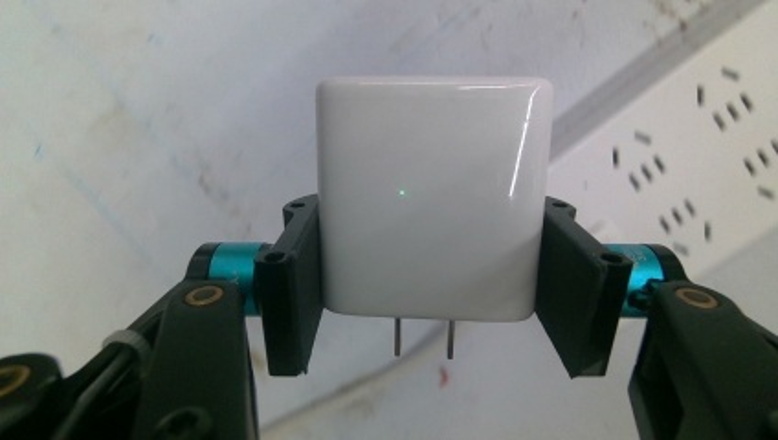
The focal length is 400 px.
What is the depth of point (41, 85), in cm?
21.3
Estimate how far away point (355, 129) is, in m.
0.09
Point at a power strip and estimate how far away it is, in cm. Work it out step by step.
Location: (665, 178)
Edges: (654, 86), (763, 233)
Apparent size = sqrt((763 - 654)^2 + (233 - 86)^2) = 183 px
Real size: about 8.4 cm
Distance = focal length * real size / apparent size = 400 * 8.4 / 183 = 18.4 cm
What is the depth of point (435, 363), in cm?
22.9
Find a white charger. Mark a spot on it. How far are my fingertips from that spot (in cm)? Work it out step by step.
Where the fingertips would meet: pixel (423, 246), depth: about 11.4 cm
White charger: pixel (433, 142), depth: about 8.5 cm
Ahead = object depth - fingertip depth = 8.5 - 11.4 = -2.9 cm
Right of the fingertips: about 0.0 cm
Down from the fingertips: about -2.4 cm
Total distance = sqrt(ahead^2 + right^2 + down^2) = sqrt((-2.9)^2 + 0.0^2 + (-2.4)^2) = 3.8 cm
